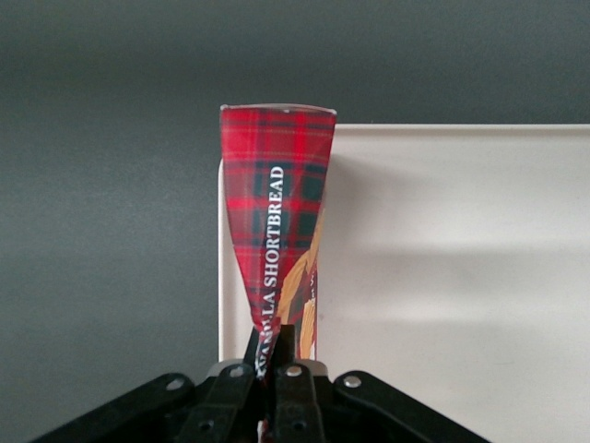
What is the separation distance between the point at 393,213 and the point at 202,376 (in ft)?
0.575

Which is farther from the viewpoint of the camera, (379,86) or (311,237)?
(379,86)

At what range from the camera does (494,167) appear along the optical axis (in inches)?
9.54

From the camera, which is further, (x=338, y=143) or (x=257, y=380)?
(x=338, y=143)

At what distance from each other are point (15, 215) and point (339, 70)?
0.822 ft

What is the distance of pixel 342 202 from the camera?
0.246 metres

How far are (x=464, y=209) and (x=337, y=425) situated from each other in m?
0.185

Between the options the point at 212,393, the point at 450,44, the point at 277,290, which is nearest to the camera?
the point at 212,393

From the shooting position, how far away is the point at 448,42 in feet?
0.793

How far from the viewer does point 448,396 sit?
9.70 inches

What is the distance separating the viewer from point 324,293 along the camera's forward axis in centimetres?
24.6

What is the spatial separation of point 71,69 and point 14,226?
118mm

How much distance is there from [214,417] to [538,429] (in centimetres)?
26.2

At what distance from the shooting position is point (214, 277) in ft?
0.821

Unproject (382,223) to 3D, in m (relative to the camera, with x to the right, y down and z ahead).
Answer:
(0.058, -0.002, 0.245)

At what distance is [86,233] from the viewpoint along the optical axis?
252 millimetres

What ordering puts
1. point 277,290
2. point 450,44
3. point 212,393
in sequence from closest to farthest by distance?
point 212,393 < point 277,290 < point 450,44

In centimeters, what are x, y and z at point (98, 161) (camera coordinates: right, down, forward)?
(-14.0, -4.6, 25.0)

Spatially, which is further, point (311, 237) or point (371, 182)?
point (371, 182)

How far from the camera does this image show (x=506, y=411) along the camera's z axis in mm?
246

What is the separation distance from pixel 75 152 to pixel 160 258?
0.317 feet

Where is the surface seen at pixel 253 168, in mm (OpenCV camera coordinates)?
(-15, -20, 124)

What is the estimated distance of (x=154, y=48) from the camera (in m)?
0.247
